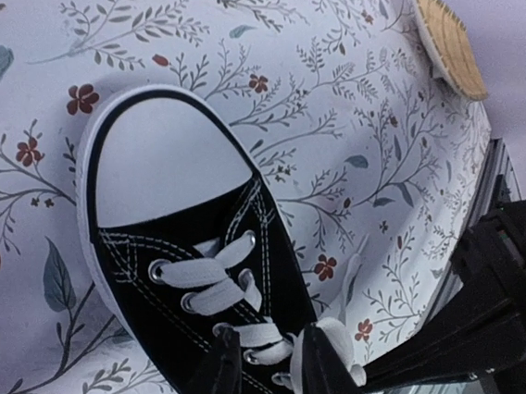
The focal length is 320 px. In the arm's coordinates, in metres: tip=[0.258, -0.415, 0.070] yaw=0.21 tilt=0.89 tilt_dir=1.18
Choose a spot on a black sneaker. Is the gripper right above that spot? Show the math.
Black sneaker: at (173, 195)
Spot straight below the gripper: (245, 330)
Gap right in the image ~ -0.026 m
Gap up in the image ~ 0.049 m
Image right, in the arm's axes = (cos(yaw), sin(yaw)) = (cos(0.21), sin(0.21)) = (0.978, 0.208)
Image up, in the arm's axes = (-sin(yaw), cos(yaw)) = (-0.208, 0.978)
Move = gap right * image right + gap up * image up = -0.026 * (0.978, 0.208) + 0.049 * (-0.208, 0.978) = (-0.036, 0.043) m
New position = tip + move = (0.258, -0.415) + (-0.036, 0.043) = (0.222, -0.372) m
Length of the move = sqrt((-0.036)**2 + 0.043**2) = 0.056 m
Lined up (within 0.02 m)? 0.056 >= 0.02, so no
